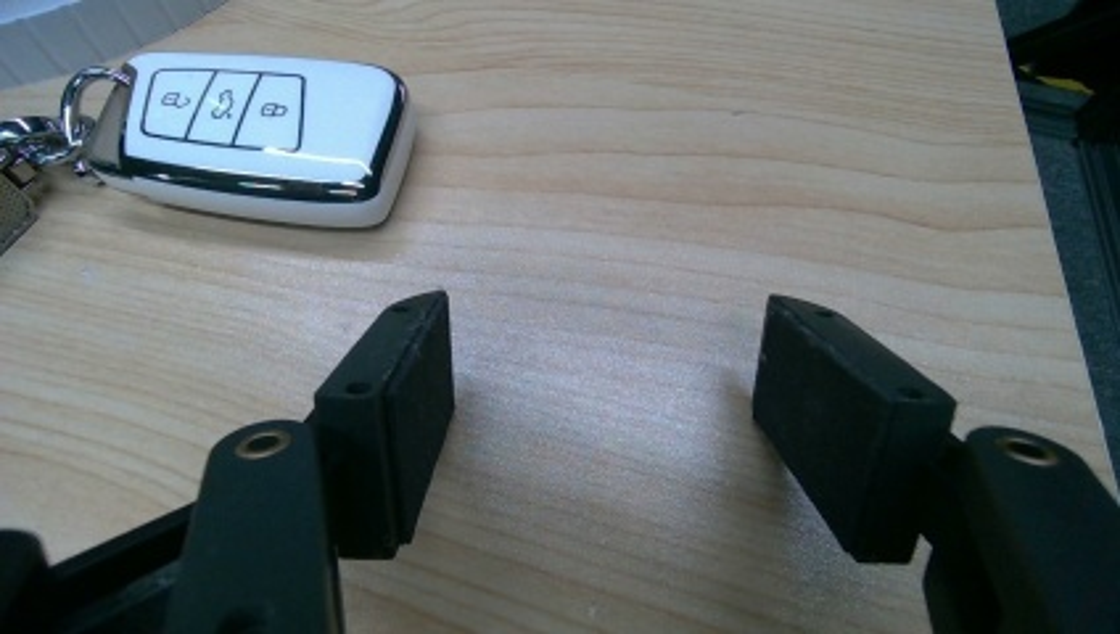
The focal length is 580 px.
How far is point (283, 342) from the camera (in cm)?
11.3
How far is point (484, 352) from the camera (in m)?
0.11
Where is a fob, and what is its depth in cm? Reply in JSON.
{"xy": [257, 138], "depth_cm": 11.7}
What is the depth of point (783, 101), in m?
0.15
